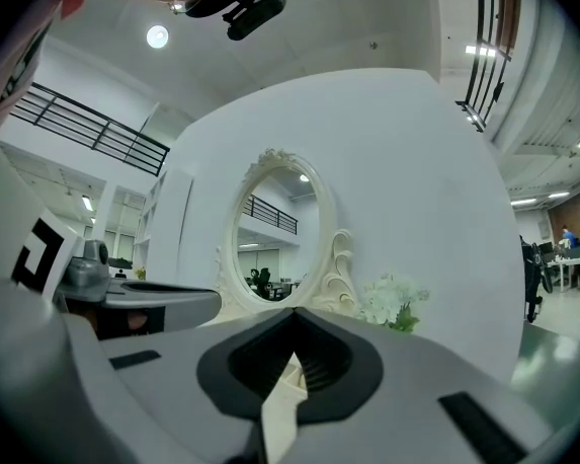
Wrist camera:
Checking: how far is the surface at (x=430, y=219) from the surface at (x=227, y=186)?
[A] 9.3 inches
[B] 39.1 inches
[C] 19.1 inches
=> B
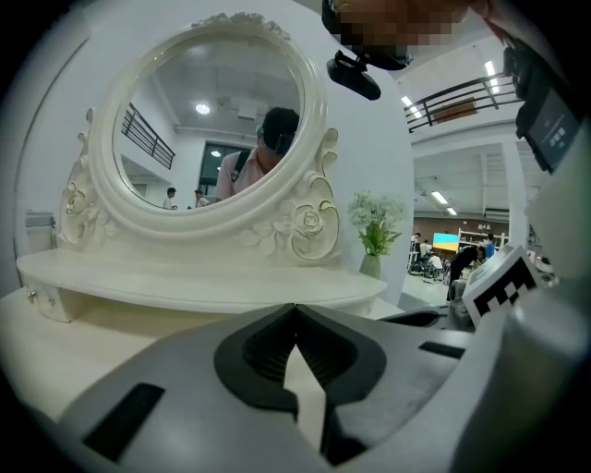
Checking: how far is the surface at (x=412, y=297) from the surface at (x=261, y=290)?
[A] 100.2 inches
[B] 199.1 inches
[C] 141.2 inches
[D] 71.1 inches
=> C
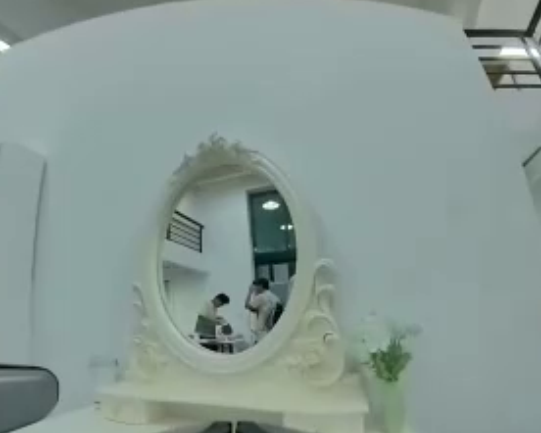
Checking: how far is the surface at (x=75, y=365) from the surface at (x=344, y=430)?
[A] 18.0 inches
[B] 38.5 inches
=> B
